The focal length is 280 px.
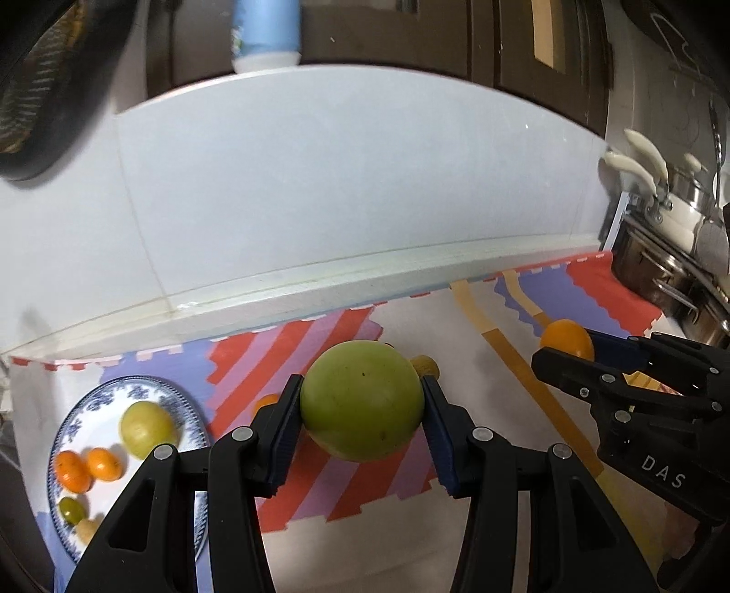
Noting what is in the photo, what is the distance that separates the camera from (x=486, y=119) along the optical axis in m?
0.218

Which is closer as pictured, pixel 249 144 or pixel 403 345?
pixel 249 144

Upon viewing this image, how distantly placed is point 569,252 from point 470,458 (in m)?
0.469

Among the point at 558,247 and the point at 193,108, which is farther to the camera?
the point at 558,247

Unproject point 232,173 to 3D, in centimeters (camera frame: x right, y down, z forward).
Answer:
(-10.5, -11.1, 19.1)

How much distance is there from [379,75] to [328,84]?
4.4 cm

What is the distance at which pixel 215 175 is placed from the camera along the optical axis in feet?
0.609

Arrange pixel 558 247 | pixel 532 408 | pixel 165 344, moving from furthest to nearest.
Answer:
1. pixel 558 247
2. pixel 165 344
3. pixel 532 408

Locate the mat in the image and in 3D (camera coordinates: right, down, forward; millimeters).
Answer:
(401, 524), at (26, 141, 144)

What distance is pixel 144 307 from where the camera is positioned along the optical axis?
0.229 metres

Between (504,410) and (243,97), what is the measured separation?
331mm

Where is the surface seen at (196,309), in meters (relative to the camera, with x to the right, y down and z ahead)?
(-0.164, -0.001, 0.246)

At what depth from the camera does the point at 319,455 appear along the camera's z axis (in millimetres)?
185

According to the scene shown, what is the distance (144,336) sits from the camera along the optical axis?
0.232m

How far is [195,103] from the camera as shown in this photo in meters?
0.141

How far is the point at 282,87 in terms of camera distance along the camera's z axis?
0.519 ft

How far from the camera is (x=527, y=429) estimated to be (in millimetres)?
192

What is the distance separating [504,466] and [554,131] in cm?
38.8
